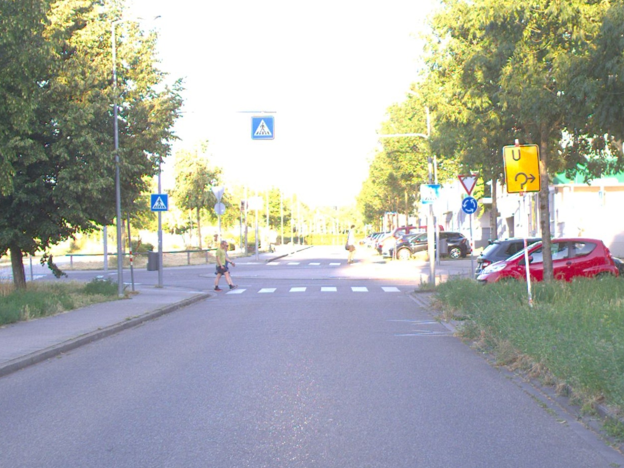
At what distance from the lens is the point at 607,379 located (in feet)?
48.4

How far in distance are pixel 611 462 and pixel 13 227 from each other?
115 feet

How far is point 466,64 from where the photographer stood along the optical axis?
37092 millimetres

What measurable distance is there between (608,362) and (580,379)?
34.0 inches

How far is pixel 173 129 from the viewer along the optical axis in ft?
150

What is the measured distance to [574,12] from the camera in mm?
25222

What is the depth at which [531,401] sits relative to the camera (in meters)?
16.4

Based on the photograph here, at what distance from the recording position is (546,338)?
18.9 metres

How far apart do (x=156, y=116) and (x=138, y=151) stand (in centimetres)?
224

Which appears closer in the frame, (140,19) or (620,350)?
(620,350)

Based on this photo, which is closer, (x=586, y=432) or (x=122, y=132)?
(x=586, y=432)

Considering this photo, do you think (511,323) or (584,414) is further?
(511,323)

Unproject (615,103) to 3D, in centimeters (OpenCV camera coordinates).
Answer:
(461, -197, 2611)

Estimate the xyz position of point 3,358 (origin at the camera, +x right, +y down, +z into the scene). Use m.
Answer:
(-3.95, 1.59, 22.26)

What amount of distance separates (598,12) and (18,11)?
29.4 ft

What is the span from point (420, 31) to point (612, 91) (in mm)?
14201

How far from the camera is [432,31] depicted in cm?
3827

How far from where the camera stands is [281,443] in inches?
509

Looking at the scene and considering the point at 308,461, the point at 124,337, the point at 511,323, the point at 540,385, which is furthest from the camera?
the point at 124,337

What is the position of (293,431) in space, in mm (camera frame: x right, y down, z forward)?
(-145, 1558, 13691)

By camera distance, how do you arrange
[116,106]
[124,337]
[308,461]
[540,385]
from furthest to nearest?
[116,106]
[124,337]
[540,385]
[308,461]

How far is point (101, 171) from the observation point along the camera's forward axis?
145 feet

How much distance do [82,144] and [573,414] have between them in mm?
30797
